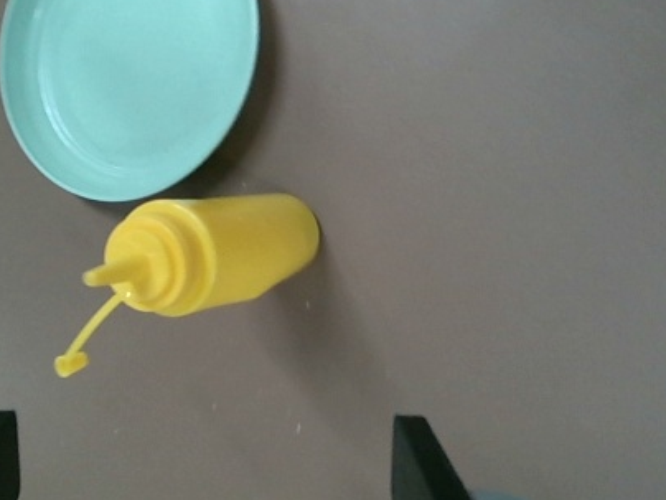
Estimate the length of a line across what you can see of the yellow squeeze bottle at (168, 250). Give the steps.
True size ≈ 4.8 cm
Edges: (148, 201), (194, 313)
Size in pixels = √((194 − 148)² + (313 − 201)²) = 121 px
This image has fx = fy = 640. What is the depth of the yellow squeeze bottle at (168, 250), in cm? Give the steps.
Distance from the camera = focal length × true size / size in pixels = 640 × 4.8 / 121 = 25.4 cm
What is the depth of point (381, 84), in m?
0.356
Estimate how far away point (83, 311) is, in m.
0.444
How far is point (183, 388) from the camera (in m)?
0.408
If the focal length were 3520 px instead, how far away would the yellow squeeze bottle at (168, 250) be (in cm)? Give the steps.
Distance from the camera = focal length × true size / size in pixels = 3520 × 4.8 / 121 = 139.6 cm
